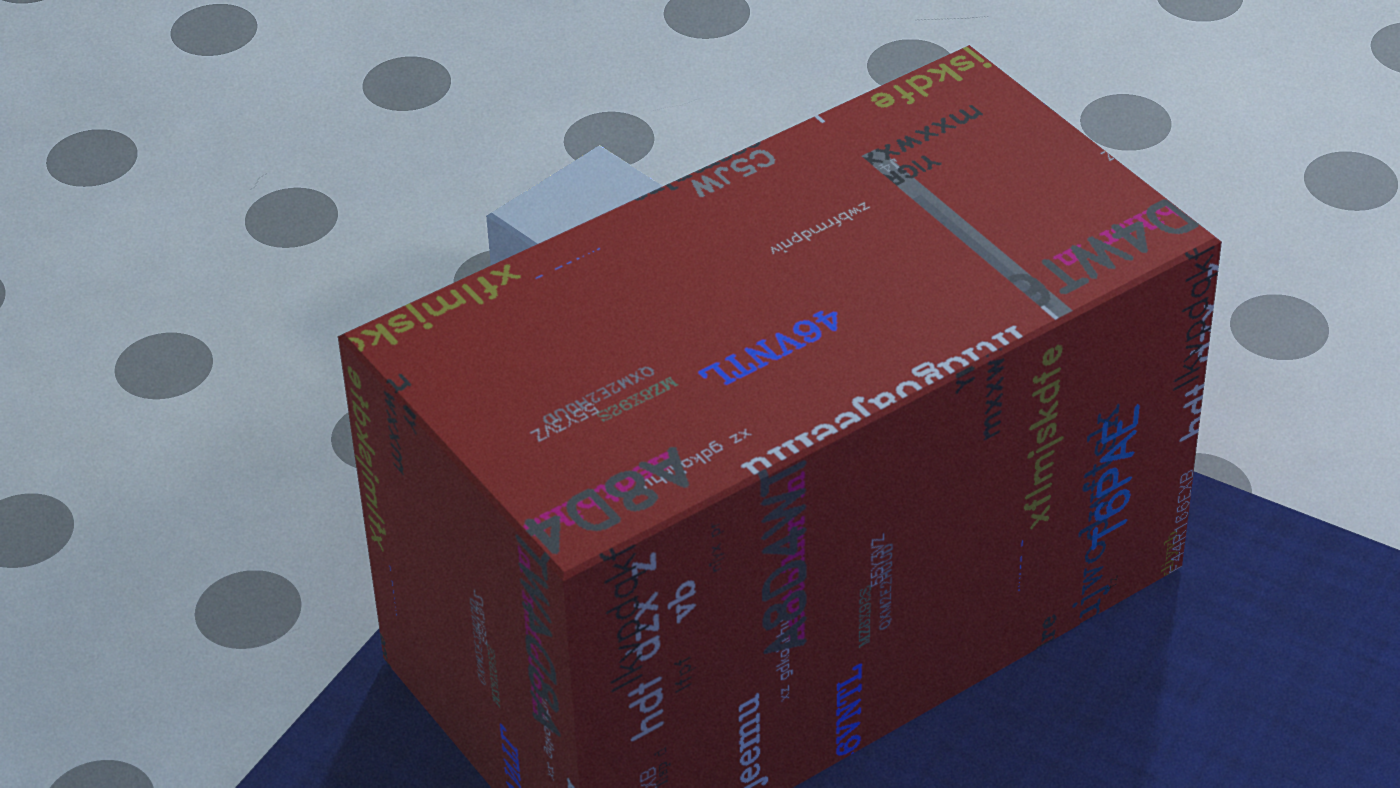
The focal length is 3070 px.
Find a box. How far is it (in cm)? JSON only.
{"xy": [784, 443], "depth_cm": 46.3}
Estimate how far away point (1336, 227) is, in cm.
61.9
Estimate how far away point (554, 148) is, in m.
0.64
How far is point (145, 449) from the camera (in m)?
0.58
